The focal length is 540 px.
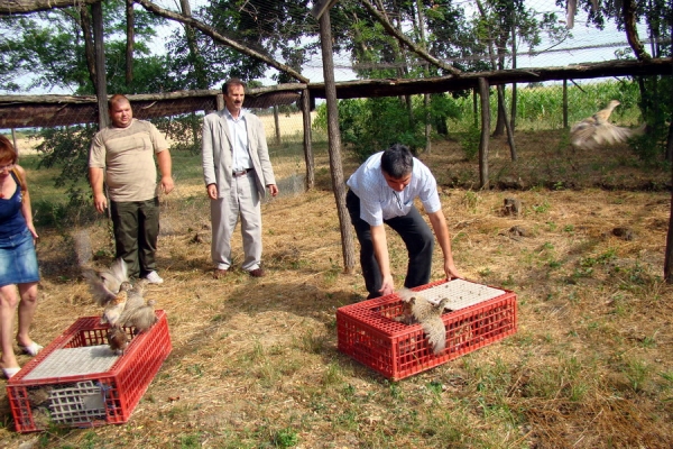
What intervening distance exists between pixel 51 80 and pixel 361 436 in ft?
33.7

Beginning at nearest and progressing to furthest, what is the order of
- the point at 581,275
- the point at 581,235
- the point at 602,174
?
the point at 581,275
the point at 581,235
the point at 602,174

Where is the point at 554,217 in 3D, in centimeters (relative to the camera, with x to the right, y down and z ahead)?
(311, -10, 767)

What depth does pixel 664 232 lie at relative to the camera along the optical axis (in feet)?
21.1

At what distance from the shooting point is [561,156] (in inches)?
480

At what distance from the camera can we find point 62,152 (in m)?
7.43

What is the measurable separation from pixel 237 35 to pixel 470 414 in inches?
272

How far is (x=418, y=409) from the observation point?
127 inches

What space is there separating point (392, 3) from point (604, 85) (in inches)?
534

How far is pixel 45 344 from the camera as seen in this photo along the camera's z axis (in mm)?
4645

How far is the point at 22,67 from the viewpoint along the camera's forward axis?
35.7ft

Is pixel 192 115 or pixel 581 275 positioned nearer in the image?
pixel 581 275

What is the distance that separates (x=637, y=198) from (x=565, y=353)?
569cm

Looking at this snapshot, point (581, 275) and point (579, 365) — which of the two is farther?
point (581, 275)

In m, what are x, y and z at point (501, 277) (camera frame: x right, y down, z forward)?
(1.69, 0.54, 5.49)

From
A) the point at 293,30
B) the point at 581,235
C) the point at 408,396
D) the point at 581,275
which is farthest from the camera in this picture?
the point at 293,30

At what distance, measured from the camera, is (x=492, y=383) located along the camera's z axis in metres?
3.42

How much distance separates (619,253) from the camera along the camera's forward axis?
5.86 m

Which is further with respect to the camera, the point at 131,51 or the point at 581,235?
the point at 131,51

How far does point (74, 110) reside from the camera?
6309 millimetres

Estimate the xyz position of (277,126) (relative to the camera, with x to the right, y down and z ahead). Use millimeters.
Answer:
(-1313, -2189, 11992)

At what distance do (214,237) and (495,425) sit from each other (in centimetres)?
380

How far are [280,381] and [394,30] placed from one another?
4882mm
